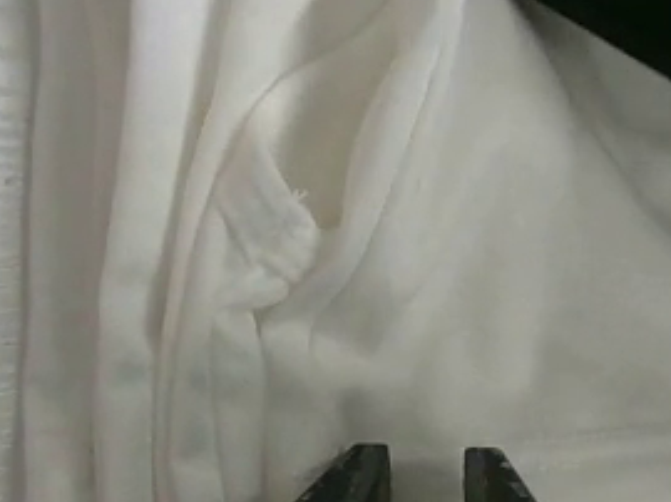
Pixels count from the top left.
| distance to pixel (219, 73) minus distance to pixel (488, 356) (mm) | -29 |
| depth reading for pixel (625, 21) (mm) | 155 |
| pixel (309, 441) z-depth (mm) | 154 |
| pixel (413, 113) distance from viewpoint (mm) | 161 |
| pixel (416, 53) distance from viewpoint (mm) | 160 |
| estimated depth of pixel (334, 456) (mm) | 157 |
